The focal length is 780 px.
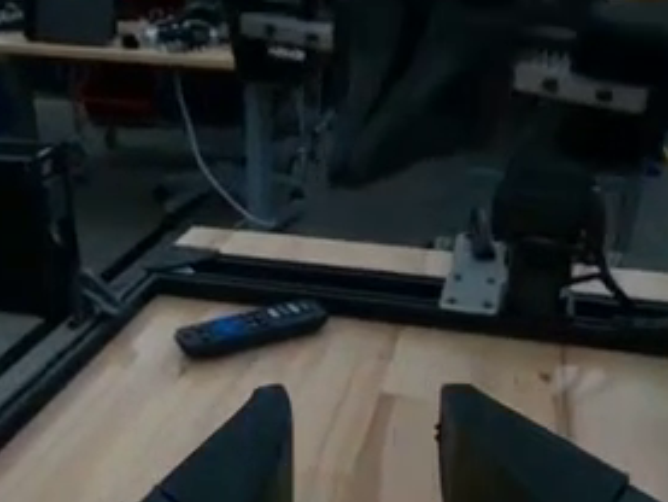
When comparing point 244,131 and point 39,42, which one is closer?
point 39,42

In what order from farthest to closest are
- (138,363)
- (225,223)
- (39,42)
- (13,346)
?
(225,223) → (39,42) → (13,346) → (138,363)

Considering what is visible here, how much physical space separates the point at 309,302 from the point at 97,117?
2942mm

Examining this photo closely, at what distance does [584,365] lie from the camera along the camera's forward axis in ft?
2.182

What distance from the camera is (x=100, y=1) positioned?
109.78 inches

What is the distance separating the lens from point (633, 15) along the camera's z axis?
0.928 feet

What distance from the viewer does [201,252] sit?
840 mm

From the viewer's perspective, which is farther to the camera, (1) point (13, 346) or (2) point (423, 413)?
(1) point (13, 346)

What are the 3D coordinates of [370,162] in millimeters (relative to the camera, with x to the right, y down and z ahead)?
(12, -31, 278)

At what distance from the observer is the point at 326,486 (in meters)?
0.515

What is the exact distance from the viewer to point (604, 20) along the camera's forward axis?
28.2 centimetres

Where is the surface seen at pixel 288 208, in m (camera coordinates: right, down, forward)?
(-0.198, -0.174, 3.283)

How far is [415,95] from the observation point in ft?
0.941

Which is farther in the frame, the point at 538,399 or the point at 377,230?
the point at 377,230

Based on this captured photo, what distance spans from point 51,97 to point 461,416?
4054 millimetres

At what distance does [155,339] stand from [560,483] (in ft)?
2.132

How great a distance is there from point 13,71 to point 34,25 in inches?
15.47

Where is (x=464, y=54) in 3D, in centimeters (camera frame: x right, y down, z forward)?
(4.6, -7.0, 28.5)

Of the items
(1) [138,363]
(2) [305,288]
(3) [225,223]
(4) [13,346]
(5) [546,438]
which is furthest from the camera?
(3) [225,223]

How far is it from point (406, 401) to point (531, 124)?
343 mm

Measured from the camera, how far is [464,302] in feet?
2.378

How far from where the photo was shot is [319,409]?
599mm

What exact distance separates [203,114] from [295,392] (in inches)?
107.81
